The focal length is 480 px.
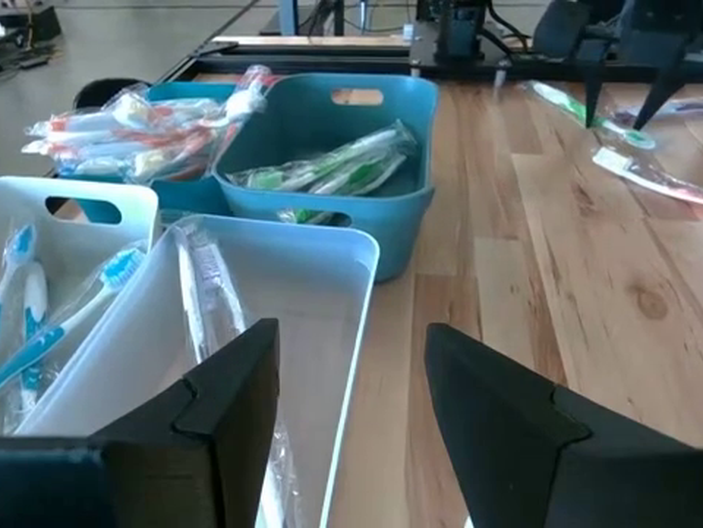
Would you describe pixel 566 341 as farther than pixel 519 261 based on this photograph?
No

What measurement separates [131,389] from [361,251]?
0.479 feet

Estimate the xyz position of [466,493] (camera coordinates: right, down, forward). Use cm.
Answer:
(2.1, 4.2, 8.7)

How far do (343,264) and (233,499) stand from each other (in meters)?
0.226

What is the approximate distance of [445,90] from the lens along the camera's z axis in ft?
1.997

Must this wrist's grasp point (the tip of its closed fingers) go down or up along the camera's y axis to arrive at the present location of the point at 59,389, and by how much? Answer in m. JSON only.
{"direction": "down", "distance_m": 0.034}

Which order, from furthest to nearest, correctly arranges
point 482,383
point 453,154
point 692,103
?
point 692,103 > point 453,154 > point 482,383

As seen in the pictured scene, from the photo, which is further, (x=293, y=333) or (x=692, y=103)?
(x=692, y=103)

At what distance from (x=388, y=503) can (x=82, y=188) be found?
253mm

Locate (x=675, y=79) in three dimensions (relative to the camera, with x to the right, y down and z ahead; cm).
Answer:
(29.5, -16.8, 45.6)

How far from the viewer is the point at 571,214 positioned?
39.9 cm

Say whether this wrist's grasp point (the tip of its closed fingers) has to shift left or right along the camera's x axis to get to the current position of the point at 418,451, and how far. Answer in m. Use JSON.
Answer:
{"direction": "right", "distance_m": 0.032}

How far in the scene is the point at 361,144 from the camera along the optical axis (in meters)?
0.397

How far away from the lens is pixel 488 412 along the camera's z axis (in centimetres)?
7.8

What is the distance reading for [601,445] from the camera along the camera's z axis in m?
0.059

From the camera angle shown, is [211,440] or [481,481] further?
[481,481]

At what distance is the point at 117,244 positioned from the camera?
303mm

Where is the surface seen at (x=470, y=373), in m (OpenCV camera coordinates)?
(0.020, 0.019, 0.083)

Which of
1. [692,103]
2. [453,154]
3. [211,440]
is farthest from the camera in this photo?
[692,103]

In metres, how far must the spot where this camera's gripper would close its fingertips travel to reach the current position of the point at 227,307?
0.156

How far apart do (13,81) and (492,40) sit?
3668mm

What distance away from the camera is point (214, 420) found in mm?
61

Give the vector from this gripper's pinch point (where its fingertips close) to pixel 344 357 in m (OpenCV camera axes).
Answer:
(-0.005, 0.035, 0.173)

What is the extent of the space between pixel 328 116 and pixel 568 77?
35.9 cm

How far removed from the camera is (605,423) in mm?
65

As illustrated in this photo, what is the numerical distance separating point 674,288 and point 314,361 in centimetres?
24.7

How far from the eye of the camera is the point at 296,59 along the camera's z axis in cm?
65.5
